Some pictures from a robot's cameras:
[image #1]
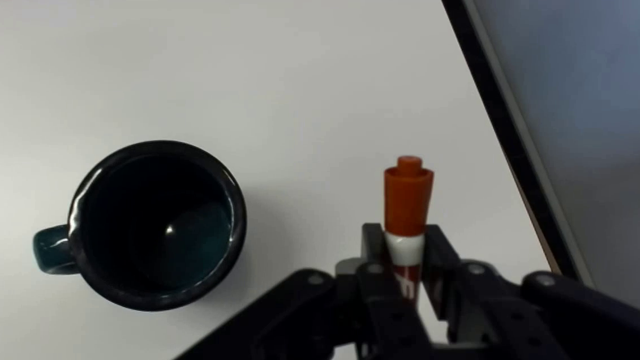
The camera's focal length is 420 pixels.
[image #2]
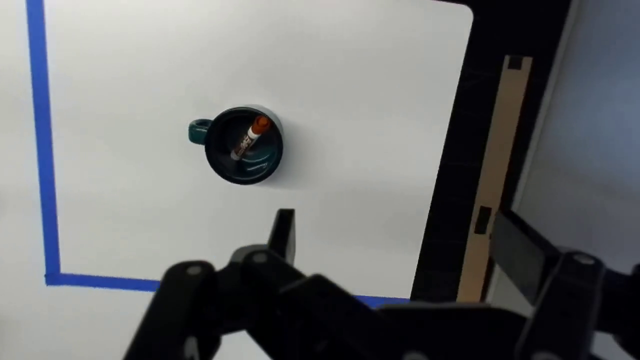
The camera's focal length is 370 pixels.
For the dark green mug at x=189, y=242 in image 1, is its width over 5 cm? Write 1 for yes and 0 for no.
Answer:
1
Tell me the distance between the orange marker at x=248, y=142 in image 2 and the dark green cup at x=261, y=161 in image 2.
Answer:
~6.2 cm
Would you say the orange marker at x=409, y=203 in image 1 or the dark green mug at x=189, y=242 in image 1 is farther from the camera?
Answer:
It's the dark green mug.
